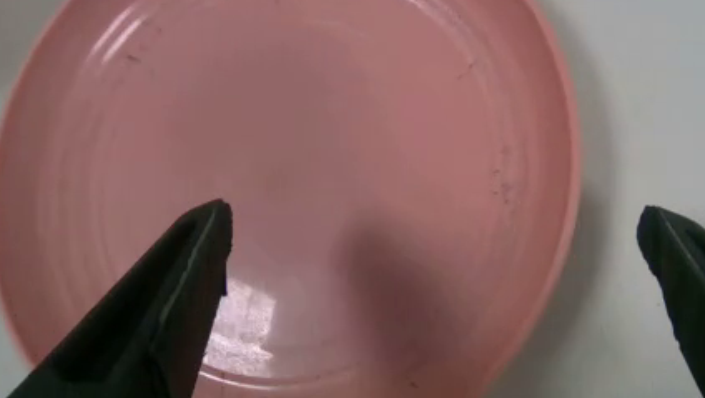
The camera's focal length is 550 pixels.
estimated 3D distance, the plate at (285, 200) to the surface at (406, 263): 1.9 in
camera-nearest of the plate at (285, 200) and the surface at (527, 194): the surface at (527, 194)
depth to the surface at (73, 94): 7.6 in
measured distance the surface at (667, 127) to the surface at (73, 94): 7.8 in
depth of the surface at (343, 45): 7.5 in
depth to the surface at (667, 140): 6.6 in
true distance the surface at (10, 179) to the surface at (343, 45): 4.6 in
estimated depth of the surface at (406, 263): 6.8 in
